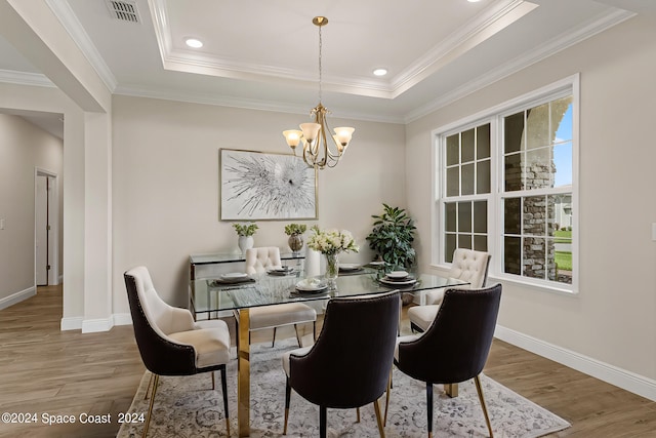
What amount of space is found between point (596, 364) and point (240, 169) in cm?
405

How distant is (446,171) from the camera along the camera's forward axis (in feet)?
15.8

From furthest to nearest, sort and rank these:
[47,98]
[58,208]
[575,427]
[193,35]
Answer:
[58,208] > [47,98] > [193,35] > [575,427]

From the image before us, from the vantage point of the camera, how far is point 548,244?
3.44m

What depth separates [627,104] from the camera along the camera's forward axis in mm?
2684

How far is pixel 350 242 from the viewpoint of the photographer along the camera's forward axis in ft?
9.27

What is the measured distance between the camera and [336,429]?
2186 mm

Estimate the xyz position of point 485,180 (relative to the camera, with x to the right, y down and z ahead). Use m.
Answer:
(1.77, -0.44, 4.16)

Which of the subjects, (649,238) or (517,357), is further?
(517,357)

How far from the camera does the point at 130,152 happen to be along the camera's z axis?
4.26 meters

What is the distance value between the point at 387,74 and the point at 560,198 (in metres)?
2.29

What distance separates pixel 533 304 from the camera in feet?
11.3

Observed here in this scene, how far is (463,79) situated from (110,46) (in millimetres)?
3488

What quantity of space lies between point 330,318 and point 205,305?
2.98ft

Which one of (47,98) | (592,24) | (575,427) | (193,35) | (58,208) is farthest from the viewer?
(58,208)

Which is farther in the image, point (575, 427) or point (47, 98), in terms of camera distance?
point (47, 98)

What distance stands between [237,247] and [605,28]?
4135mm

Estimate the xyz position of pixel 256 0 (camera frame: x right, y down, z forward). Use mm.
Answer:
(-555, -1702, 2883)

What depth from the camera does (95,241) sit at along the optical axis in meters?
4.01

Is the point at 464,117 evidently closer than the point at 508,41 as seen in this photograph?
No

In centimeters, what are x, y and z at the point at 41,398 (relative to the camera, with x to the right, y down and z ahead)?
(-199, 125, 257)

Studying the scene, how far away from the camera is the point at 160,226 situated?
4348 mm

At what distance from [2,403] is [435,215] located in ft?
14.8
